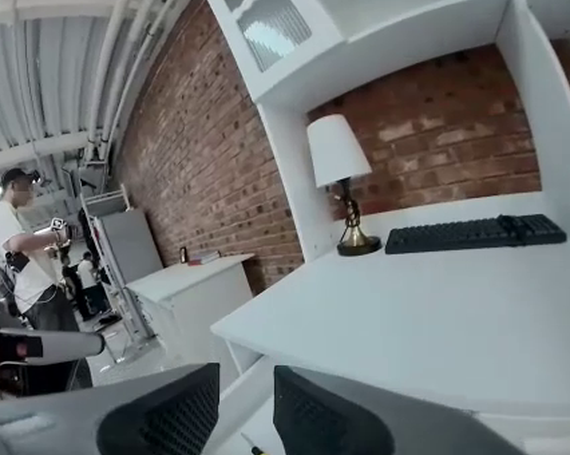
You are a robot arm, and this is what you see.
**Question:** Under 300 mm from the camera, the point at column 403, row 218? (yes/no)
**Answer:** No.

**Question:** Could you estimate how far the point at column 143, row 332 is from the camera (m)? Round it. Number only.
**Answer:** 1.68

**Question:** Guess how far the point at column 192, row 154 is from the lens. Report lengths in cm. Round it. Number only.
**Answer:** 131

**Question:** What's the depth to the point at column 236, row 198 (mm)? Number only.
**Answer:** 1174

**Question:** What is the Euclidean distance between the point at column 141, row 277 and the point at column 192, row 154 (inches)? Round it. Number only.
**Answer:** 59

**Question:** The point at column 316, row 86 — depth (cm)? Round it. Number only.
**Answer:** 59

